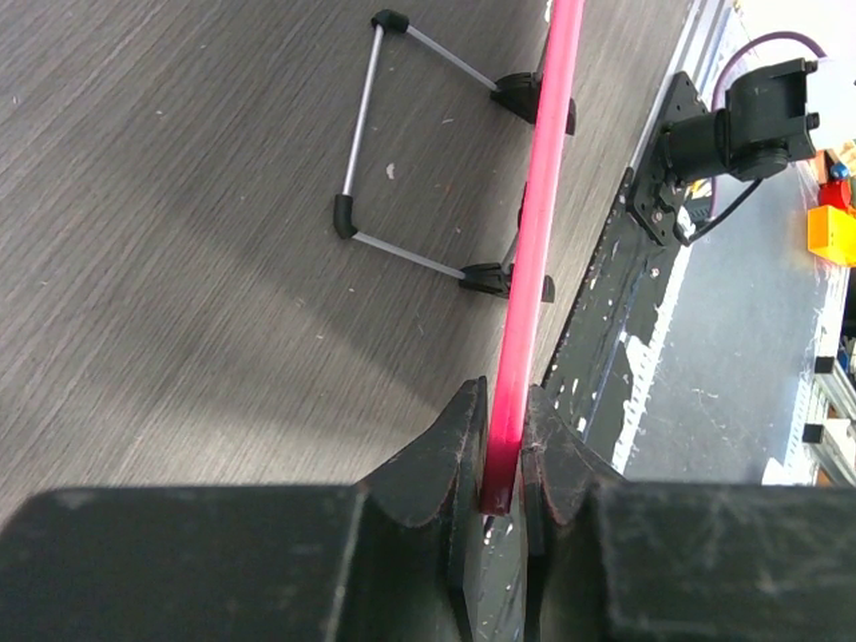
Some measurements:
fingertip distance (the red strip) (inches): 1.7
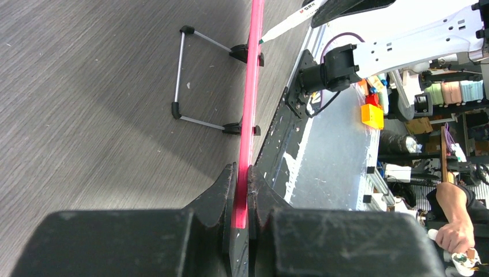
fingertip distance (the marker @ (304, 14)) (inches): 6.0
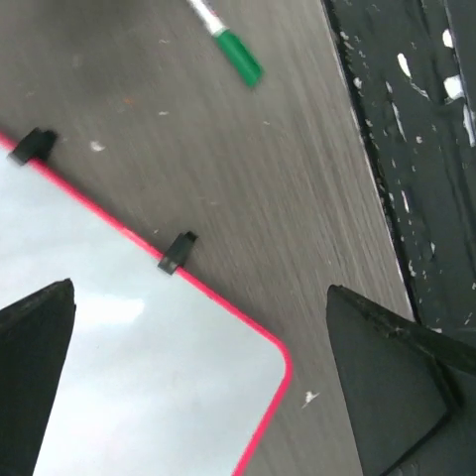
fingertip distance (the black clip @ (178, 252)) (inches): 7.0
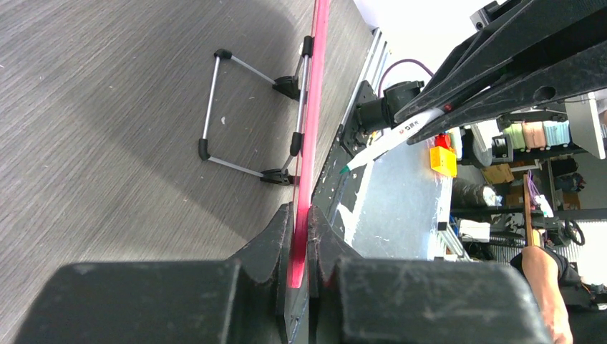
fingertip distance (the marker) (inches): 4.0
